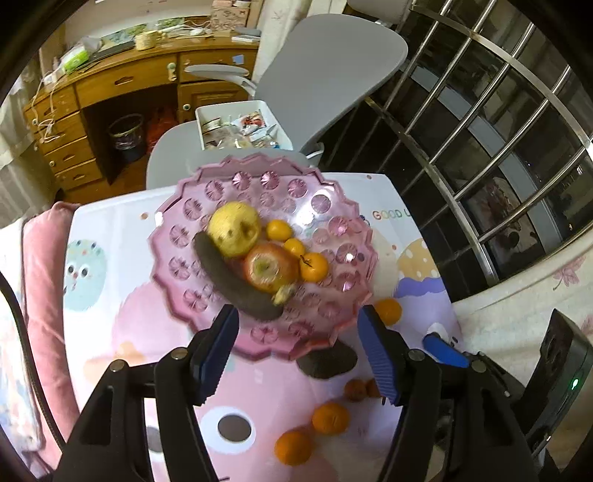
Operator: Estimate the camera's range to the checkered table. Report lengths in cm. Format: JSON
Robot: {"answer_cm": null}
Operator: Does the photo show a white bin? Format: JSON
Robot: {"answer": true}
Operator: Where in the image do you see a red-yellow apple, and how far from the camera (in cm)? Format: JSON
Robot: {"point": [271, 267], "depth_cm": 25.5}
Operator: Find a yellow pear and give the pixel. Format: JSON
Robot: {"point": [234, 228]}
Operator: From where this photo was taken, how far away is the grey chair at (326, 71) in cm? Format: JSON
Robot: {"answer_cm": 42.5}
